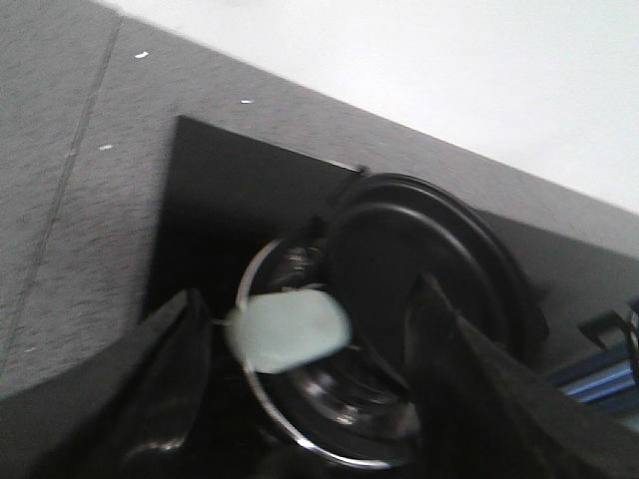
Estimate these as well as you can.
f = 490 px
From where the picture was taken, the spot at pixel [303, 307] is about 21.9 cm away.
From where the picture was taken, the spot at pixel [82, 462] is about 6.3 cm away.
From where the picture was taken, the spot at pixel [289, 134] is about 46.6 cm away.
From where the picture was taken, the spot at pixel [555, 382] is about 43.6 cm away.
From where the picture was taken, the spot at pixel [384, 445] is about 30.7 cm away.
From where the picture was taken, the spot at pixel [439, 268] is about 34.7 cm away.
